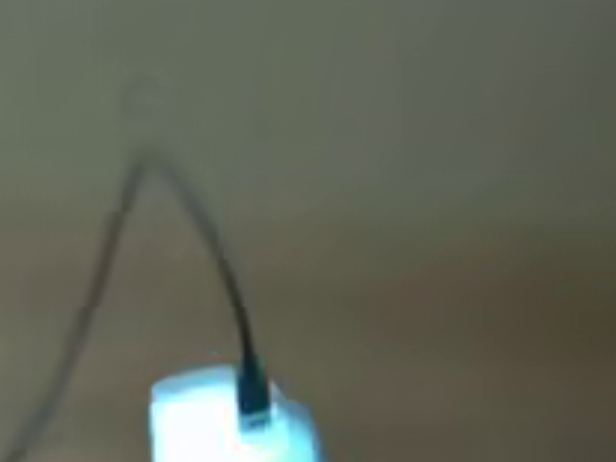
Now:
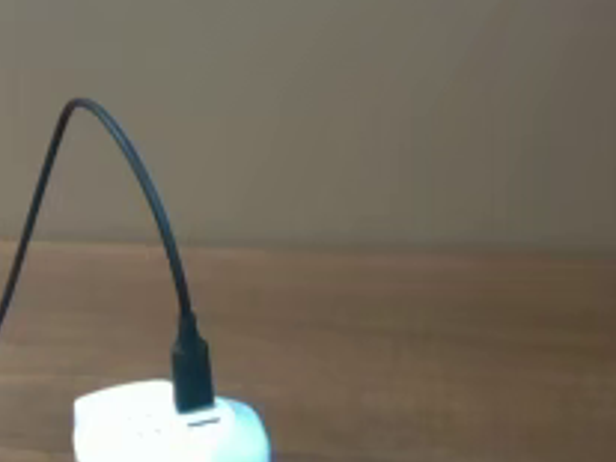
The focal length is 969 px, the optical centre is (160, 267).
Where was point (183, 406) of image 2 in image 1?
[246, 427]
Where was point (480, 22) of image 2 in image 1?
[522, 30]
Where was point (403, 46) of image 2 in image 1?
[448, 51]
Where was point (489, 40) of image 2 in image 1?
[530, 46]
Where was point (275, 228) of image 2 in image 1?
[324, 213]
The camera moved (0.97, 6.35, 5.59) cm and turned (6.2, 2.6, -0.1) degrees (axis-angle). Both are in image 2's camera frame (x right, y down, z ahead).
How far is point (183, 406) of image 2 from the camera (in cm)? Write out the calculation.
Same point in image 1: (246, 427)
Lens distortion: small
With the camera's turn undone = (246, 427) rotated by (-6.2, -2.6, 0.1) degrees = (203, 537)
Disparity in y = 537 − 406 = 131 px
Pixels from centre = 537 − 267 = 270 px
Depth = (focal length × move down − pixels from centre × move ahead) / disparity = (969 × 6.35 − 270 × 5.59) / 131 = (6153.15 − 1509.3) / 131 = 4643.85 / 131 = 35.4 cm
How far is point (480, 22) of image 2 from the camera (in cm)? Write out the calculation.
Same point in image 1: (522, 30)
Lens distortion: small
With the camera's turn undone = (522, 30) rotated by (-6.2, -2.6, 0.1) degrees = (466, 142)
Disparity in y = 142 − 22 = 120 px
Pixels from centre = 142 − 267 = -125 px
Depth = (focal length × move down − pixels from centre × move ahead) / disparity = (969 × 6.35 − (-125) × 5.59) / 120 = (6153.15 − (-698.75)) / 120 = 6851.9 / 120 = 57.1 cm
